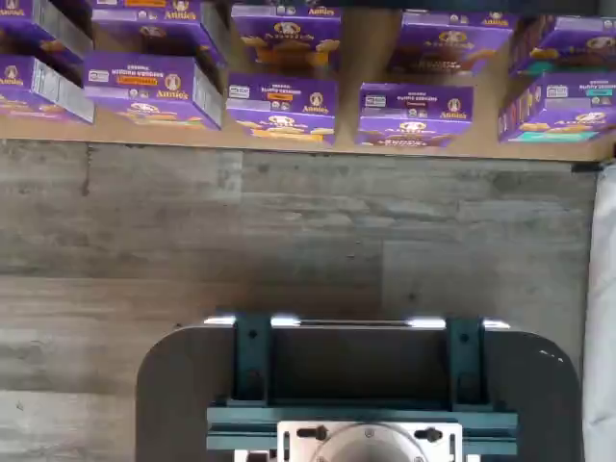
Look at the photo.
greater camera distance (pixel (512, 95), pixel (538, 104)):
Pixel (512, 95).
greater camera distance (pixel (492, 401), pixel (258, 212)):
Pixel (258, 212).
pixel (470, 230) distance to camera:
39.8 inches.
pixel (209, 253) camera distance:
40.5 inches.
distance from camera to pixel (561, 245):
39.5 inches.
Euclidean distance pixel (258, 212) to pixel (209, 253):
4.5 inches.
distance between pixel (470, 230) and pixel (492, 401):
16.0 inches.
